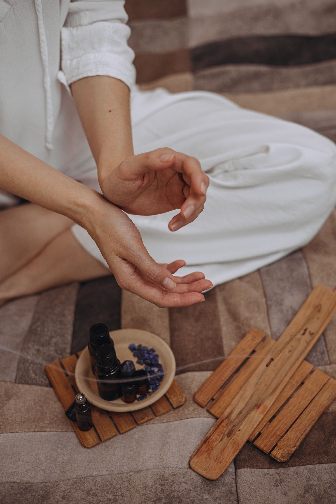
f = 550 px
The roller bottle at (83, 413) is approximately 18 mm in width.
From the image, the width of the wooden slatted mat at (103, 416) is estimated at 163 mm.
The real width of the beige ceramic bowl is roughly 131 mm.
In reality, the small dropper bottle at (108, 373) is 30 mm wide.
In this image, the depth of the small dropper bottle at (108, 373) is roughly 670 mm.
